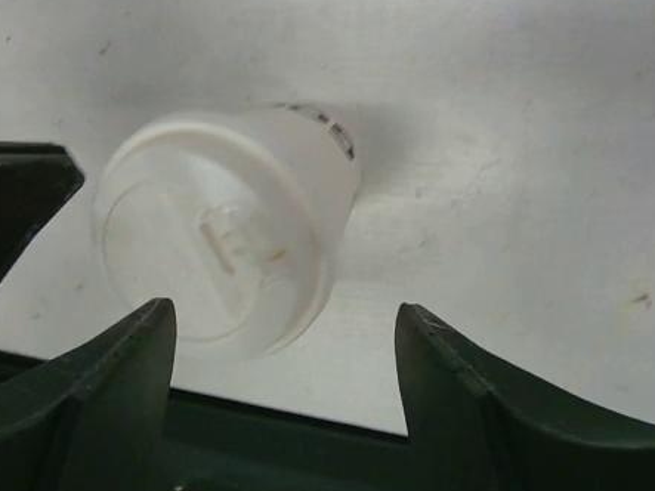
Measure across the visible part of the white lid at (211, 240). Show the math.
Real span ≈ 8.4 cm
Endpoints: (116, 152), (305, 327)
Span in the image = √((305 − 116)² + (327 − 152)²) = 258 px
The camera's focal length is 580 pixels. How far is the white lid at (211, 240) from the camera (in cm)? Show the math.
Depth = focal length × real span / span in the image = 580 × 8.4 / 258 = 18.9 cm
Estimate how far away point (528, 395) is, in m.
0.086
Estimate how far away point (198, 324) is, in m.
0.202
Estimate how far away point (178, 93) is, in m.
0.302
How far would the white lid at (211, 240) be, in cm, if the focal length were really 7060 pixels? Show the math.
Depth = focal length × real span / span in the image = 7060 × 8.4 / 258 = 229.9 cm
